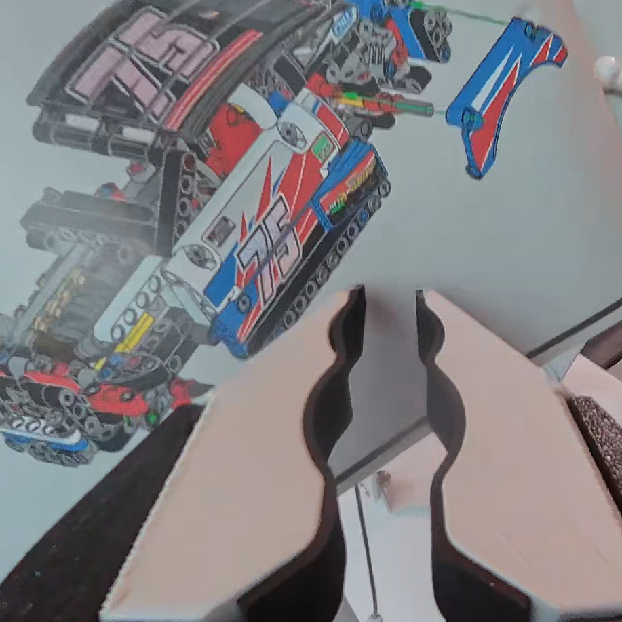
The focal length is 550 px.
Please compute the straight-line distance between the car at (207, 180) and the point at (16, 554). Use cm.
11.7 centimetres

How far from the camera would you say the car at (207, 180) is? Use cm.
15.0 centimetres

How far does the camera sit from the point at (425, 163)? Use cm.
15.0 centimetres

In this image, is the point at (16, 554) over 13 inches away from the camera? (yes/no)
no

